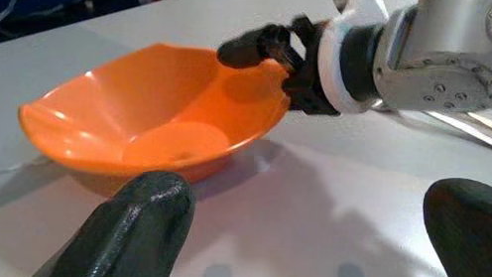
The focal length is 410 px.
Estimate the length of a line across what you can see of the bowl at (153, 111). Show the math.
Real size ≈ 18.3 cm
Edge pixels: (18, 114), (287, 110)
Size in the image = sqrt((287 - 18)^2 + (114 - 110)^2) = 269 px
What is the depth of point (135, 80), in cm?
35.1
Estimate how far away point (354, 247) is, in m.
0.24
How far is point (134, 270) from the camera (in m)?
0.07
